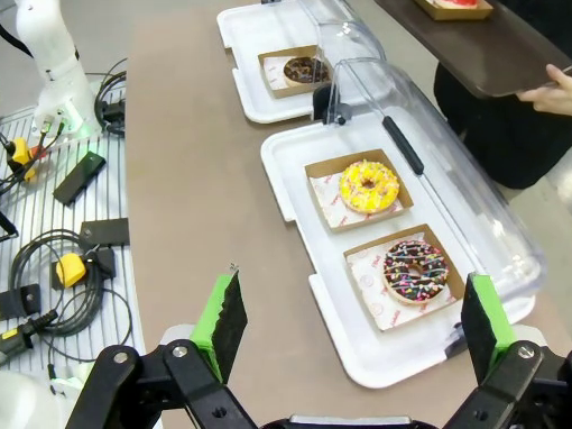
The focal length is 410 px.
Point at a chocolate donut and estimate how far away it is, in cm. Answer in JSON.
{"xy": [414, 266], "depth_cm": 54.9}
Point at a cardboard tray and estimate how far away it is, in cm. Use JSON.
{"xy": [329, 167], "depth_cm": 68.0}
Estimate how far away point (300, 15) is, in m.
1.024
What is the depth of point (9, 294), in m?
0.612
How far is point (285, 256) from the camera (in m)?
0.594
